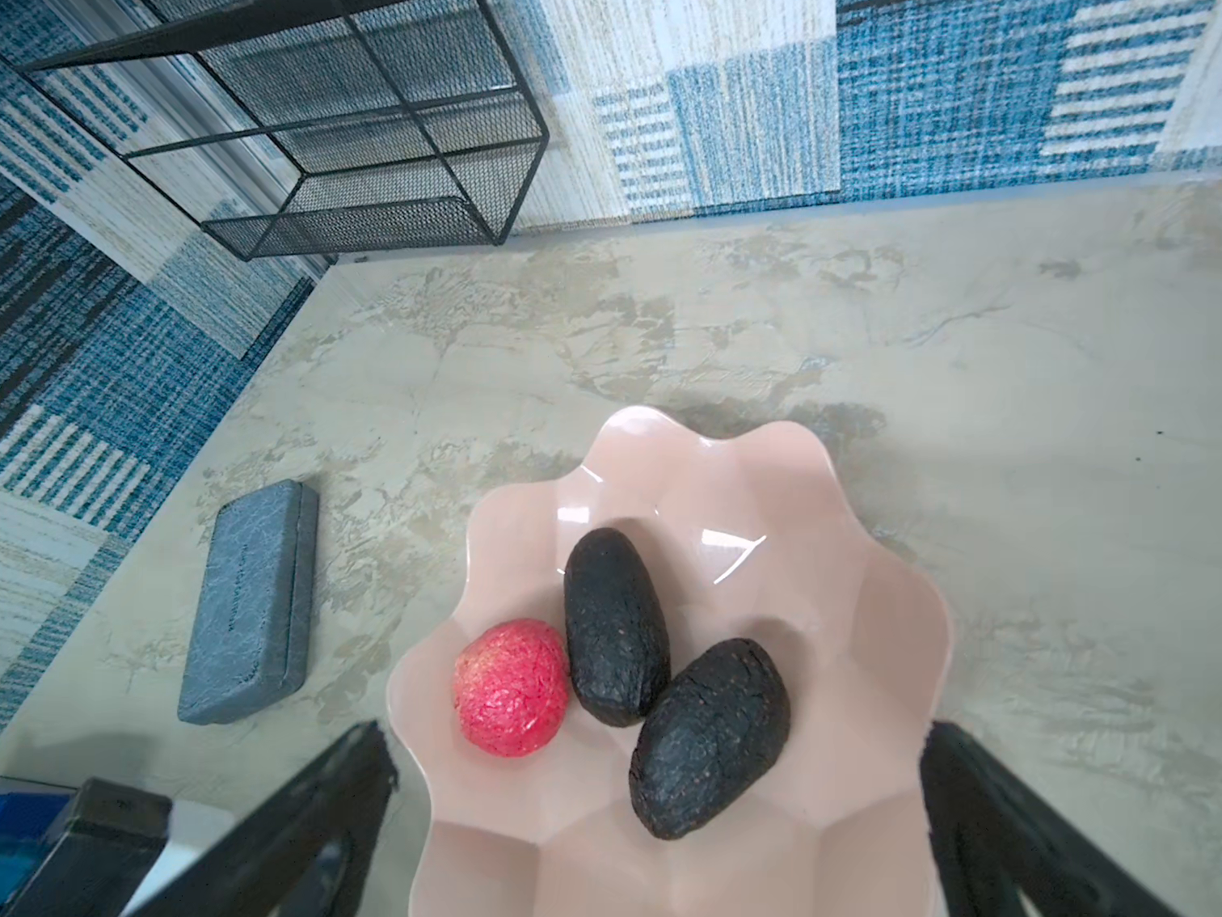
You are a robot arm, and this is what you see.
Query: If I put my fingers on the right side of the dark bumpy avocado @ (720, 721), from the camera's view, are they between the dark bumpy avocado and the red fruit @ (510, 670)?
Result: no
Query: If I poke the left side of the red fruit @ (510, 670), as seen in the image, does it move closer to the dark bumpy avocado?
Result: yes
